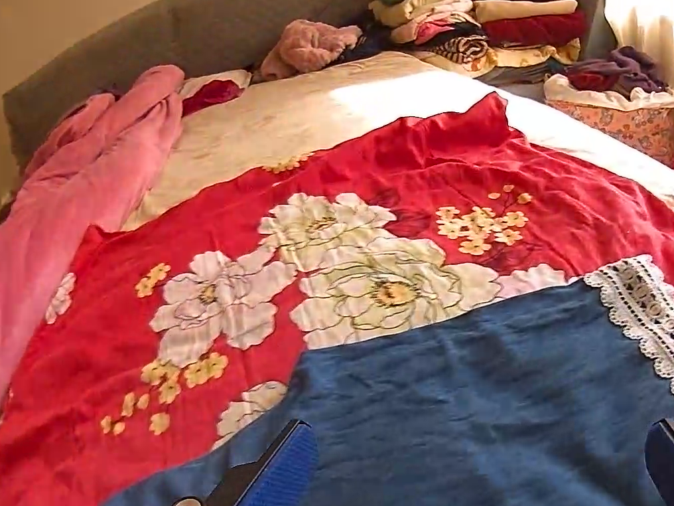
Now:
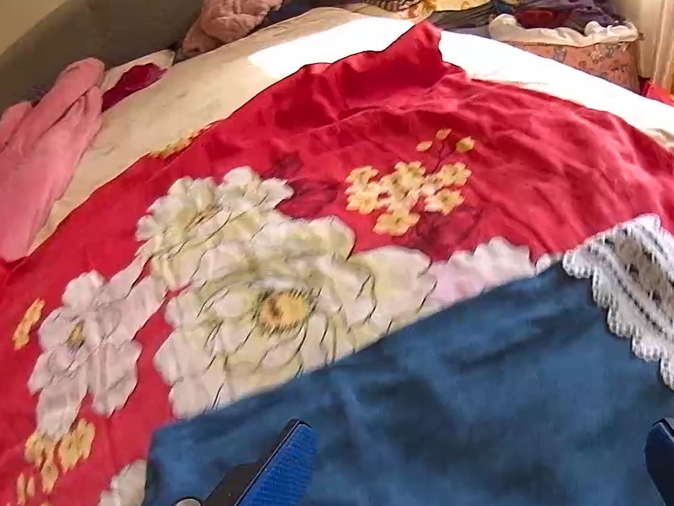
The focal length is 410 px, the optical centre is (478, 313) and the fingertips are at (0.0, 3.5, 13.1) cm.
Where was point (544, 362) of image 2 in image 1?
[569, 334]
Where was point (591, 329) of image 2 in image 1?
[599, 319]
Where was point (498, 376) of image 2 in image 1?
[540, 338]
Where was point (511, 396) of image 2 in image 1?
[547, 350]
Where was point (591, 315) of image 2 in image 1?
[599, 310]
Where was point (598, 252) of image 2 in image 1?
[607, 274]
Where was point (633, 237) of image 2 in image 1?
[631, 266]
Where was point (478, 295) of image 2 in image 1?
[530, 293]
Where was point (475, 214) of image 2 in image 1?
[530, 248]
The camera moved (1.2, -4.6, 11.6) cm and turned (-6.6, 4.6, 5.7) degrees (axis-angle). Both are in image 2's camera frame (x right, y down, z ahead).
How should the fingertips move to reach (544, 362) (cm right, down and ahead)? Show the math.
Match in image 1: (569, 334)
Lens distortion: small
Corrected for the turn = (569, 334) rotated by (6.6, -4.6, -5.7) degrees = (534, 279)
Shift in y = 279 - 362 = -83 px
Pixels from centre = 279 - 313 = -34 px
Depth = (focal length × move down - pixels from centre × move ahead) / shift = (410 × (-4.6) - (-34) × 11.6) / (-83) = (-1886 - (-394.4)) / (-83) = -1491.6 / (-83) = 18.0 cm
Right of the camera = (x - centre x) × depth / focal length = (544 - 478) × 18.0 / 410 = 2.9 cm
Down from the camera = (y - centre y) × depth / focal length = (362 - 313) × 18.0 / 410 = 2.2 cm
Offset = (right, down, depth) - fingertips = (2.9, 2.2, 18.0) - (0.0, 3.5, 13.1) = (2.9, -1.3, 4.9) cm
Between the fingers? no
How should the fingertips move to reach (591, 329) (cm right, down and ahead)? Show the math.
Match in image 1: (599, 319)
Lens distortion: small
Corrected for the turn = (599, 319) rotated by (6.6, -4.6, -5.7) degrees = (562, 262)
Shift in y = 262 - 329 = -67 px
Pixels from centre = 262 - 313 = -51 px
Depth = (focal length × move down - pixels from centre × move ahead) / shift = (410 × (-4.6) - (-51) × 11.6) / (-67) = (-1886 - (-591.6)) / (-67) = -1294.4 / (-67) = 19.3 cm
Right of the camera ≈ 5.5 cm
Down from the camera ≈ 0.8 cm
Offset = (right, down, depth) - fingertips = (5.5, 0.8, 19.3) - (0.0, 3.5, 13.1) = (5.5, -2.7, 6.2) cm
Between the fingers? no
